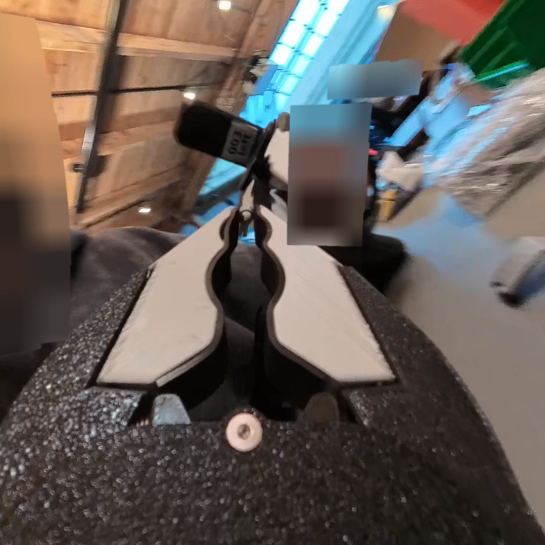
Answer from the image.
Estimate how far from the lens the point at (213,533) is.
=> 4.5 cm
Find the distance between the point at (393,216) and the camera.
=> 56.5 cm
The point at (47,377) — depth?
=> 6.4 cm
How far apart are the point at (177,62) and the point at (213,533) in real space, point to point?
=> 491.2 cm
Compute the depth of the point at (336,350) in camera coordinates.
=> 7.3 cm
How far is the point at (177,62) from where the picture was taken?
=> 375.5 cm
